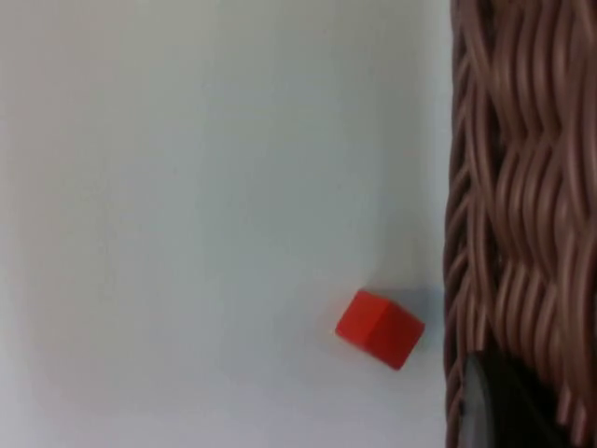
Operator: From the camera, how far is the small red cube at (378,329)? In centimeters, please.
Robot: 30
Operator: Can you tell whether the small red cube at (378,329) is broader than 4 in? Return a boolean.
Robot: False
